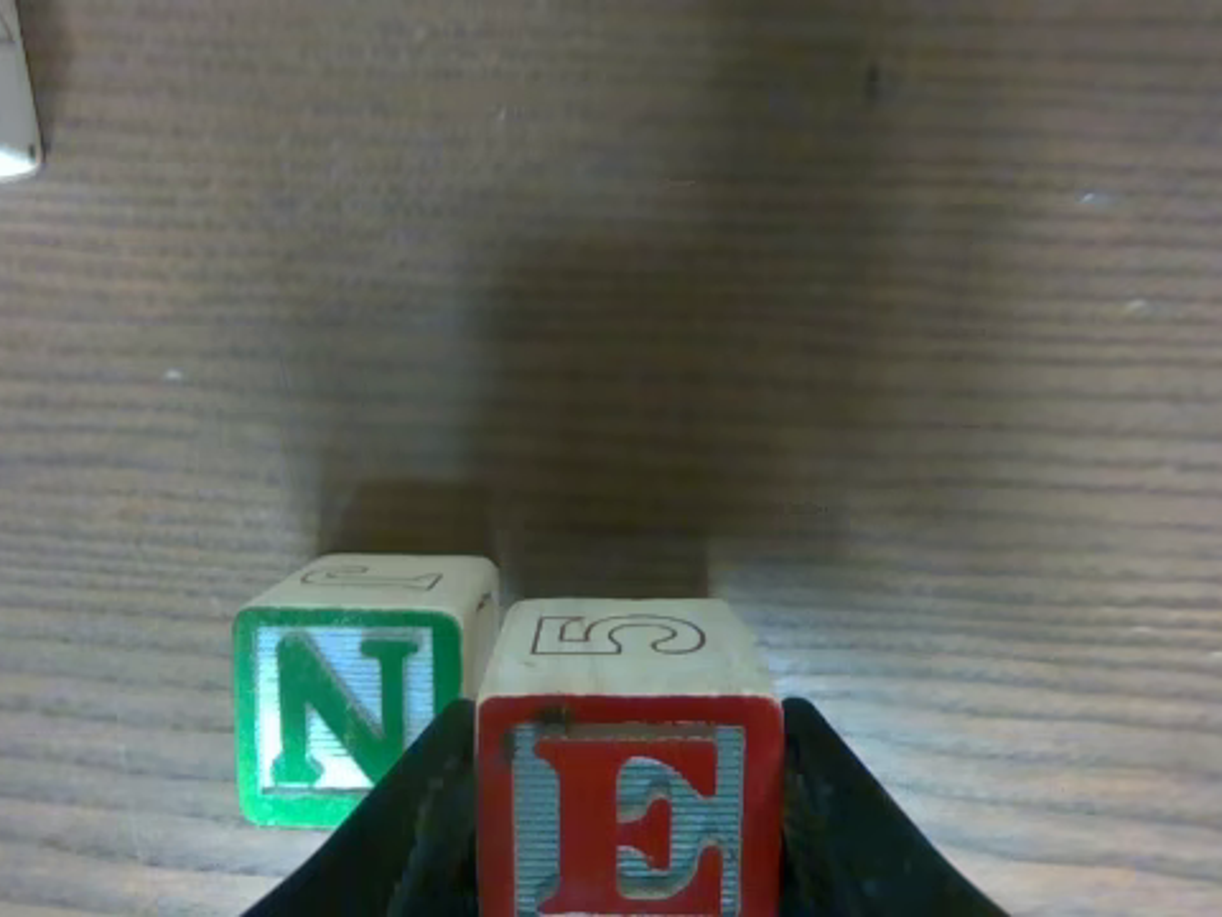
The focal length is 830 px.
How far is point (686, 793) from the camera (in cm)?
7.5
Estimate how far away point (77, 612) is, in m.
0.134
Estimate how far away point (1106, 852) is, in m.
0.137
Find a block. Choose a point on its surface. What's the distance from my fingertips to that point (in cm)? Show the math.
Where the fingertips would meet: at (604, 752), depth ~ 9.5 cm
Block: at (625, 704), depth ~ 7.6 cm
Forward = object depth - fingertip depth = 7.6 - 9.5 = -1.9 cm
Right of the fingertips ~ 0.2 cm
Down from the fingertips ~ -1.1 cm
Straight-line distance = sqrt(forward**2 + right**2 + down**2) = sqrt((-1.9)**2 + 0.2**2 + (-1.1)**2) = 2.2 cm
